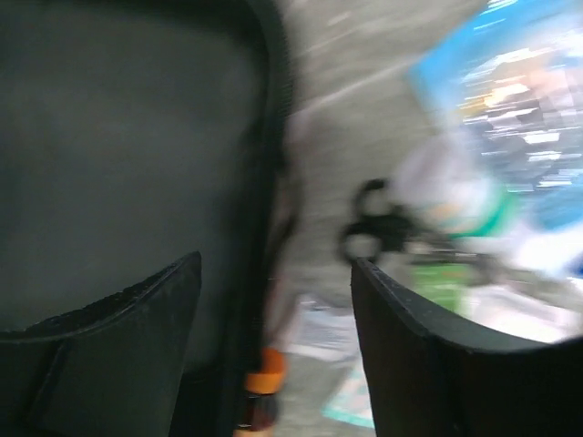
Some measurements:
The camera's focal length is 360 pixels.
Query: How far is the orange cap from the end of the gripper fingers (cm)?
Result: 11.9
